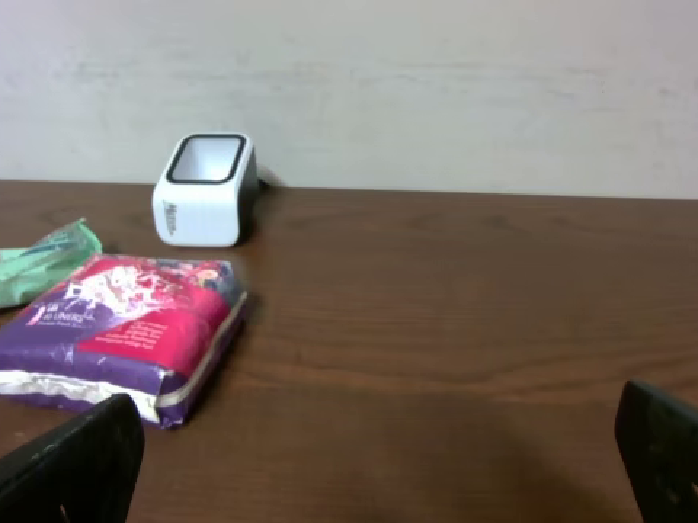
Input: which way does the teal packet need to move to get to the red-and-purple package? left or right?
Output: right
Input: would the gripper's fingertips end up beyond the teal packet after going 20 cm forward? (yes/no)
Output: no
